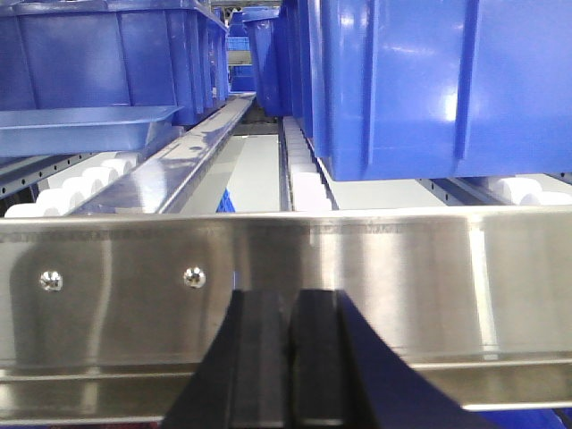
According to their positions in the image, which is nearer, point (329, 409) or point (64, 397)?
point (329, 409)

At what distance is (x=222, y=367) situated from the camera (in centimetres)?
8.1

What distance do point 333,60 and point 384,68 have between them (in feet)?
0.117

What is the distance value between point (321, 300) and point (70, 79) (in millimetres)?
621

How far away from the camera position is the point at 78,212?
0.236 metres

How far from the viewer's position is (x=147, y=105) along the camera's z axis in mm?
626

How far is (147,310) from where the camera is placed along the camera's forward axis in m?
0.197

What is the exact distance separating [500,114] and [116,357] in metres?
0.279

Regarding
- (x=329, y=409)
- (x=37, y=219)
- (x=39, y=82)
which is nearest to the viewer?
(x=329, y=409)

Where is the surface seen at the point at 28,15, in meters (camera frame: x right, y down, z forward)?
(-0.337, -0.242, 0.581)

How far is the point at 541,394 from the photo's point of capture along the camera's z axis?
0.679 ft

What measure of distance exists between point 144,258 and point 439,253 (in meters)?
0.129

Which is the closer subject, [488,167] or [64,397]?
[64,397]

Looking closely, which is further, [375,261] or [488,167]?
[488,167]

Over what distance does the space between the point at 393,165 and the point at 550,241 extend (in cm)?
14.3

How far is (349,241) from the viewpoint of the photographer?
0.605ft

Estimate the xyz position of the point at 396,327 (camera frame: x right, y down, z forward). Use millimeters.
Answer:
(52, 59, 203)

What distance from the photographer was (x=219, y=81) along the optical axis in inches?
34.18

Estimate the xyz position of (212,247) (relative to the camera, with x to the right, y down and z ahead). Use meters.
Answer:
(-0.031, 0.021, 0.191)

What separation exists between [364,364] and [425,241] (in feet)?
0.384

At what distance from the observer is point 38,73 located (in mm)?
608

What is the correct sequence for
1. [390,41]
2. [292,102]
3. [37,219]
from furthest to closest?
[292,102], [390,41], [37,219]

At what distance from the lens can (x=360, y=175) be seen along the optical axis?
0.328 meters
